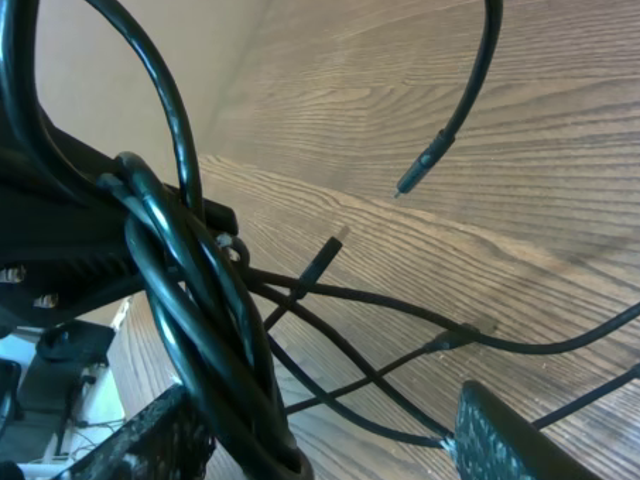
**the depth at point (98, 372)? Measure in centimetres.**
342.0 centimetres

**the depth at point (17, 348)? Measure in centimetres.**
324.6 centimetres

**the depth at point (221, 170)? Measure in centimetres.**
77.7 centimetres

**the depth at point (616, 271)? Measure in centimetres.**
24.7 centimetres

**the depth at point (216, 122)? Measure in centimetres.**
88.4 centimetres

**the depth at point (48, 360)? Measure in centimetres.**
333.9 centimetres

